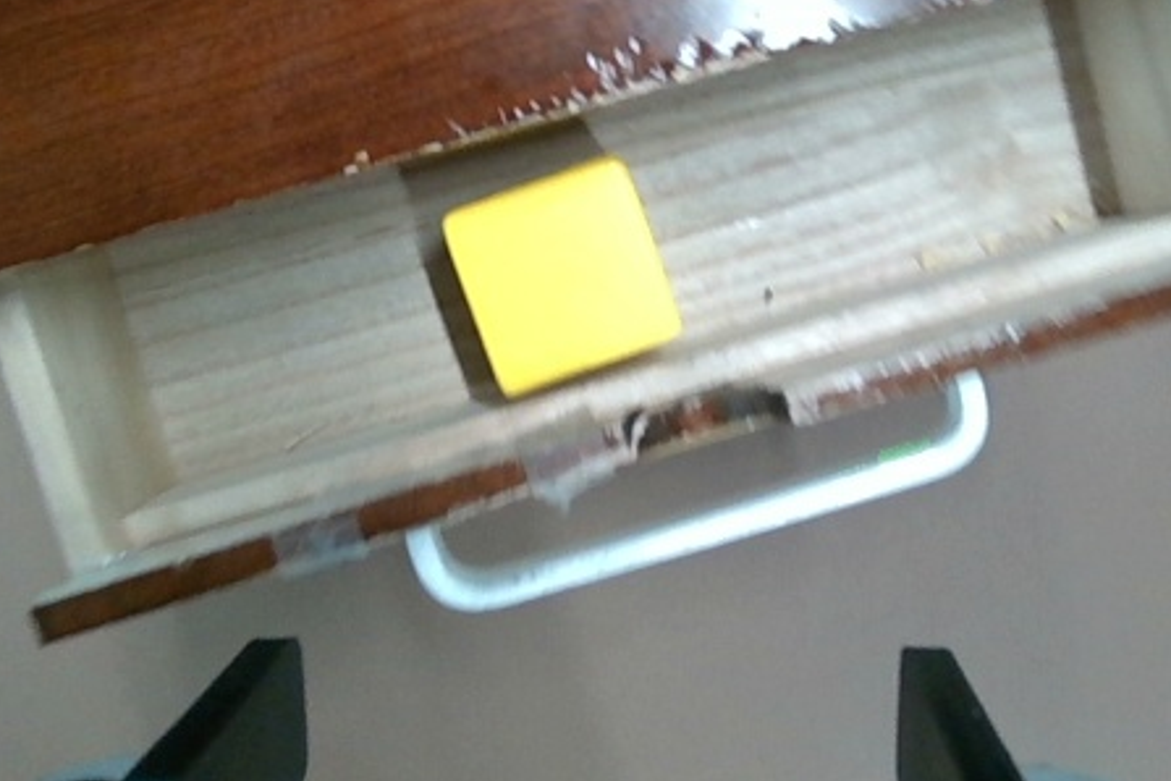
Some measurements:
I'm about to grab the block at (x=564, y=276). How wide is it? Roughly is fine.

2in

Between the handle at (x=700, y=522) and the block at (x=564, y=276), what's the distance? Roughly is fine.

3in

